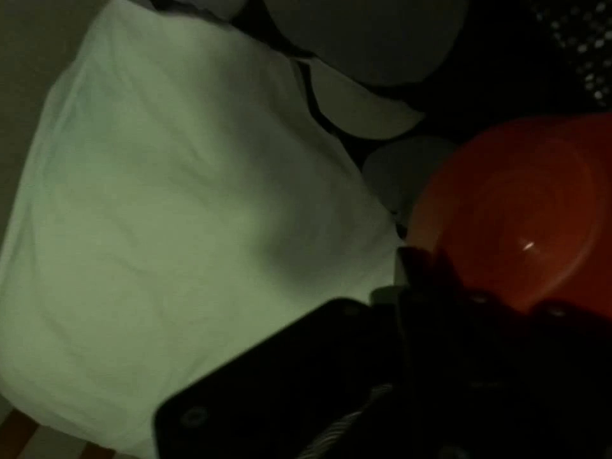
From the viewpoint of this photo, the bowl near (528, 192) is 7.9 inches away.
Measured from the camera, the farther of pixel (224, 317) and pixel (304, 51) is pixel (224, 317).
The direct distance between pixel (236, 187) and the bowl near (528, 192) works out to 11.6 inches.
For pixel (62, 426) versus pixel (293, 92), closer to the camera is pixel (293, 92).
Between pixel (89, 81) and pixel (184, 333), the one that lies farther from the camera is pixel (184, 333).
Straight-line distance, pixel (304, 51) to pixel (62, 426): 20.3 inches.
